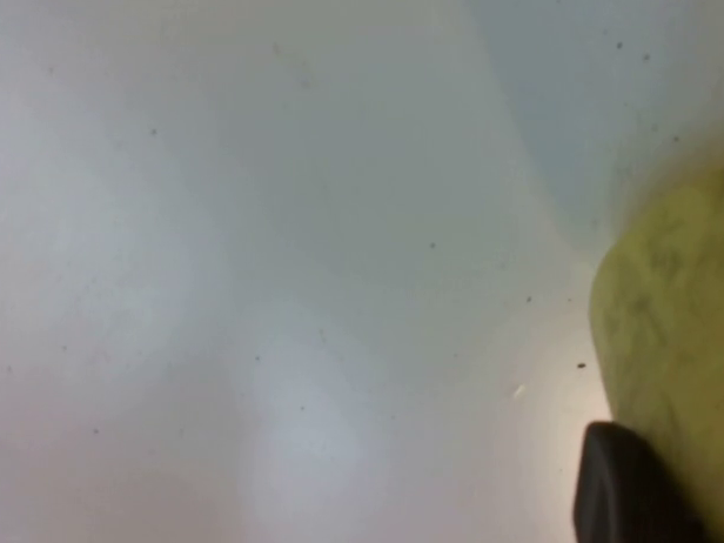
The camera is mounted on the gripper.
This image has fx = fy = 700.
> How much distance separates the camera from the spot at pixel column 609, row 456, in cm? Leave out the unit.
10
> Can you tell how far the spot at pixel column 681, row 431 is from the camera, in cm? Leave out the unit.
11
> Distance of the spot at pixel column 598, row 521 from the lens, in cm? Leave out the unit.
10
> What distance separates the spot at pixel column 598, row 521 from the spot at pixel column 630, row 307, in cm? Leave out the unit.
5
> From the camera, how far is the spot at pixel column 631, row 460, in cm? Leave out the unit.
10
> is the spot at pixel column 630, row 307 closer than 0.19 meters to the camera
yes
